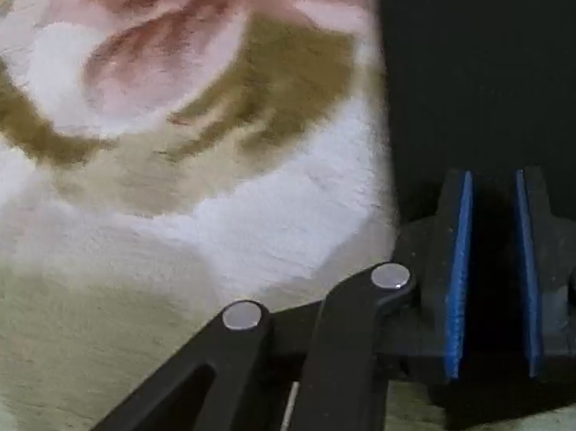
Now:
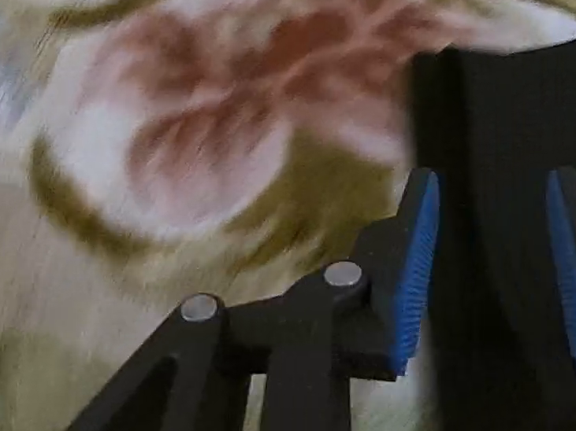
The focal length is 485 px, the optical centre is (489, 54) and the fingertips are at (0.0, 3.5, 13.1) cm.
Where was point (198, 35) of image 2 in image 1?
out of view
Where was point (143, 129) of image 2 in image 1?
[103, 45]
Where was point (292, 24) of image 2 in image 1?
out of view
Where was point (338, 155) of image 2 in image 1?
[293, 30]
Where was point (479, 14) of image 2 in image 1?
out of view
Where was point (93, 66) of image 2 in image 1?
out of view
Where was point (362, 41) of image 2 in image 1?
out of view
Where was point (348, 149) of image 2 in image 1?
[305, 22]
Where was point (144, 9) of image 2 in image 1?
out of view
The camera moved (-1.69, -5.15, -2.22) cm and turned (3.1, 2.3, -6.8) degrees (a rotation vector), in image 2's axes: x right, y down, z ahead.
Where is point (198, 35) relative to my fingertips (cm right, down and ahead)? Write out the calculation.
Same point in image 1: out of view, so can't triangulate
Depth by eye ≈ 23.1 cm
Right of the camera ≈ -15.9 cm
Down from the camera ≈ -1.0 cm
Offset = (right, down, depth) − fingertips = (-15.9, -1.0, 23.1) − (0.0, 3.5, 13.1) = (-15.9, -4.5, 10.0) cm
Between the fingers? no
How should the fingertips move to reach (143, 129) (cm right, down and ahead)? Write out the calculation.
Same point in image 1: (103, 45)
Lens distortion: too large to triangulate
Depth by eye ≈ 18.0 cm
Right of the camera ≈ -15.9 cm
Down from the camera ≈ 3.4 cm
Offset = (right, down, depth) − fingertips = (-15.9, 3.4, 18.0) − (0.0, 3.5, 13.1) = (-15.9, -0.1, 4.9) cm
Between the fingers? no
